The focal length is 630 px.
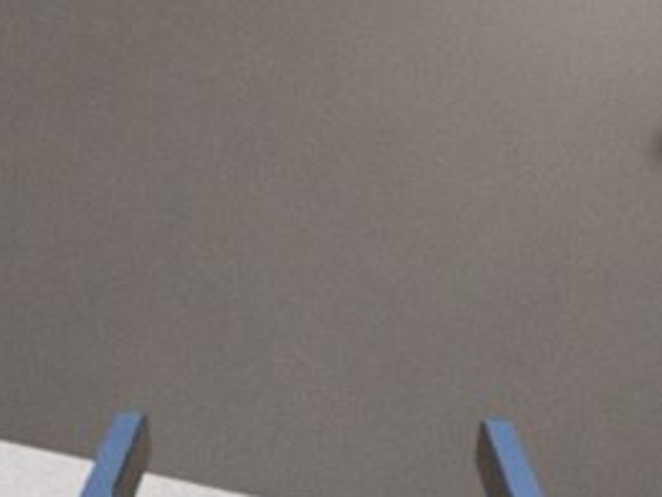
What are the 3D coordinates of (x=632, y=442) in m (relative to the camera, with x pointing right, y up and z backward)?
(0.186, -0.119, -0.398)

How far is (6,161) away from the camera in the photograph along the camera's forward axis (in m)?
0.34

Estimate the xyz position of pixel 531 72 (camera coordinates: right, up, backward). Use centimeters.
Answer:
(10.2, 9.0, -31.9)

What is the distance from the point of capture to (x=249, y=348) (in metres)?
0.38

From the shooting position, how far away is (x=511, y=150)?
33.3 cm

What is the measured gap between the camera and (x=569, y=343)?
1.226ft

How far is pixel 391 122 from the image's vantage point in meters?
0.33

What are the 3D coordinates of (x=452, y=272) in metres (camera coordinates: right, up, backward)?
(0.069, -0.013, -0.359)

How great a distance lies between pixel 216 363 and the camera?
1.254 feet

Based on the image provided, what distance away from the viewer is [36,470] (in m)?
1.29

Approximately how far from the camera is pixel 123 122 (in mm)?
330

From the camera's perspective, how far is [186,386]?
38.8 centimetres
